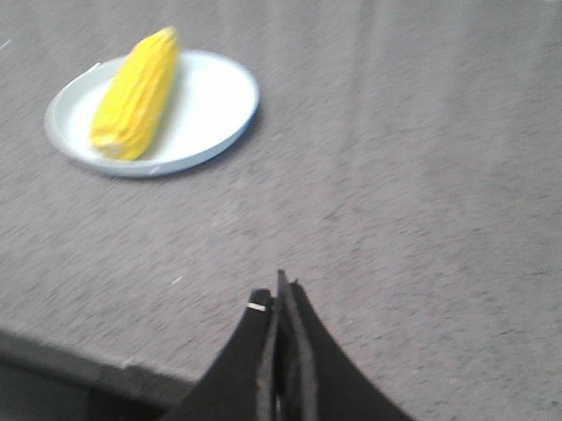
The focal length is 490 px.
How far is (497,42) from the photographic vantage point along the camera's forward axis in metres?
0.578

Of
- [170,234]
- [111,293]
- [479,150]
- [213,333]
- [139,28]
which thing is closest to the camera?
[213,333]

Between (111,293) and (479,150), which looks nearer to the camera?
(111,293)

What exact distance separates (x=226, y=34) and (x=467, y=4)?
327mm

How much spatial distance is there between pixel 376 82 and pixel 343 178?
162 mm

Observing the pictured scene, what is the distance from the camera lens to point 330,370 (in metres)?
0.080

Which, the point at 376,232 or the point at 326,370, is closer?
the point at 326,370

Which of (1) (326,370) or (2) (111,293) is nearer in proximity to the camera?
(1) (326,370)

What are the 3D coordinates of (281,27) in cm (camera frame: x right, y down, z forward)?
(0.0, -22.9, 60.7)

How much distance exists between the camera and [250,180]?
1.318 ft

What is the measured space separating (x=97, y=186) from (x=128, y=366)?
0.537ft

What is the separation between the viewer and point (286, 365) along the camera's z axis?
0.292 ft

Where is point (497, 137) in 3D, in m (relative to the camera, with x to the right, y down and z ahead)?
(0.194, -0.066, 0.445)

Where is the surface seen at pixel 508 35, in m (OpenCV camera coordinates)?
(0.272, -0.210, 0.591)

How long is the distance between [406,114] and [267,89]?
143 millimetres

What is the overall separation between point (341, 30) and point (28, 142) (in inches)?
14.95

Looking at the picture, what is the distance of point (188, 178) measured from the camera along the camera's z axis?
403 millimetres

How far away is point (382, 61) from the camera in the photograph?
0.546 meters

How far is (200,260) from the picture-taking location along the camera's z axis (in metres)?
0.341

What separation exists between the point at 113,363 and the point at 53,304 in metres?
0.061

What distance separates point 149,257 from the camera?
13.49 inches

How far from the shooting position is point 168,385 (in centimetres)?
29.5

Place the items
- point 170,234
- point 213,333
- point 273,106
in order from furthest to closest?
point 273,106
point 170,234
point 213,333
